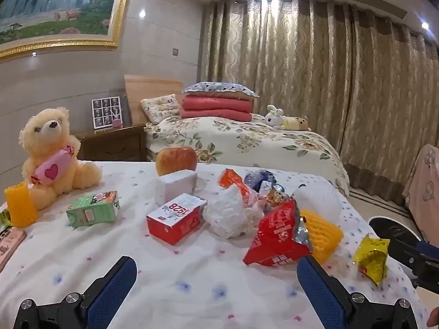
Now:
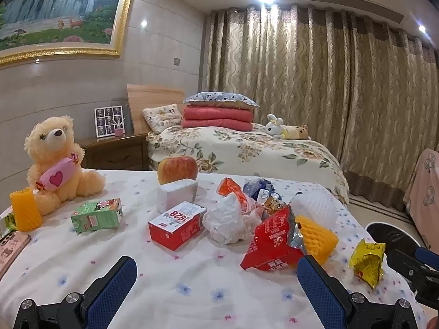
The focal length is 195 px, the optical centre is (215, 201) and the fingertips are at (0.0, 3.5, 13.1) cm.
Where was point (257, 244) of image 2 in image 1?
[261, 239]
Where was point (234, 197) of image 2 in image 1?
[236, 189]
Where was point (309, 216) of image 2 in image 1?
[313, 209]
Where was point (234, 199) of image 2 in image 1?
[236, 191]
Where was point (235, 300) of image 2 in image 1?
[237, 298]
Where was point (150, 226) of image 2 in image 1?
[148, 220]
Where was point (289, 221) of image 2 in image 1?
[294, 215]
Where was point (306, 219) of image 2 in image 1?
[311, 213]
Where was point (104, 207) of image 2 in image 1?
[100, 200]
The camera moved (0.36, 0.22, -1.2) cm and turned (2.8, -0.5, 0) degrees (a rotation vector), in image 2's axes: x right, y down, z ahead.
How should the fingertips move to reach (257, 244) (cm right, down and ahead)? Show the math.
Same point in image 1: (261, 239)
Lens distortion: small
With the camera's turn undone = (261, 239) rotated by (-2.8, 0.5, 0) degrees = (263, 249)
Shift in x = 263 - 257 = 6 px, too small to triangulate
Depth by eye ≈ 21.4 cm
Right of the camera ≈ 4.8 cm
Down from the camera ≈ 4.9 cm
Offset = (right, down, depth) - fingertips = (4.8, 4.9, 21.4) - (0.0, 3.5, 13.1) = (4.8, 1.4, 8.3) cm
If I closed now, would that point be between the fingertips? no
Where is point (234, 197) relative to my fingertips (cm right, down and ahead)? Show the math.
Same point in image 1: (236, 189)
Lens distortion: small
With the camera's turn undone = (236, 189) rotated by (-2.8, 0.5, 0) degrees = (238, 199)
Shift in x = 238 - 234 = 4 px, too small to triangulate
Depth by eye ≈ 26.9 cm
Right of the camera = (x - centre x) * depth / focal length = (234 - 215) * 26.9 / 195 = 2.6 cm
Down from the camera = (y - centre y) * depth / focal length = (197 - 201) * 26.9 / 195 = -0.6 cm
Offset = (right, down, depth) - fingertips = (2.6, -0.6, 26.9) - (0.0, 3.5, 13.1) = (2.6, -4.1, 13.8) cm
If I closed now, would that point be between the fingertips? no
